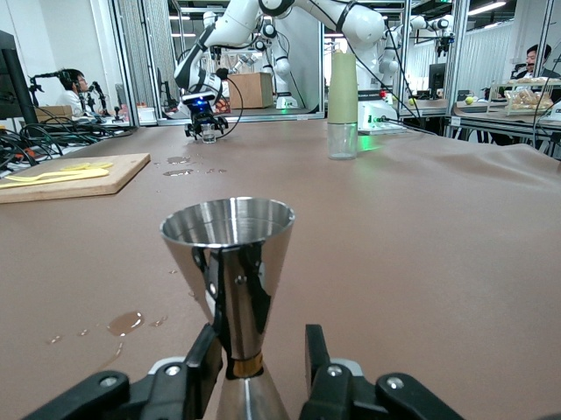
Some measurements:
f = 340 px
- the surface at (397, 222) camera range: 413 mm
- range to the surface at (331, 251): 345 mm
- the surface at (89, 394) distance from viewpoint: 102 mm
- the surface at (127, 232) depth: 416 mm
